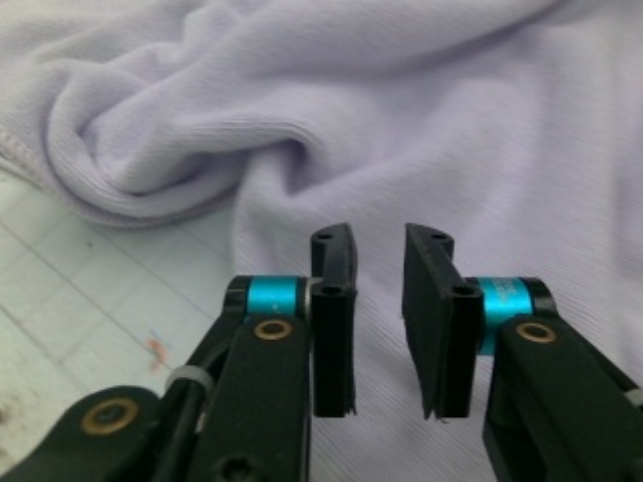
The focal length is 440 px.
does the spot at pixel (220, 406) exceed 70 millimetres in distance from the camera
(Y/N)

N

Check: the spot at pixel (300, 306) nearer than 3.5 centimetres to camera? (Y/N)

N

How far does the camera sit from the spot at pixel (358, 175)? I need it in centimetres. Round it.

15 centimetres

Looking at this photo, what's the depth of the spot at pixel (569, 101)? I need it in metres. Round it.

0.17 metres

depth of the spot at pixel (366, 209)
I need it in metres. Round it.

0.14 metres

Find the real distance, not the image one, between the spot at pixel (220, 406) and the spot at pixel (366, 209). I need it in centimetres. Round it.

10 centimetres

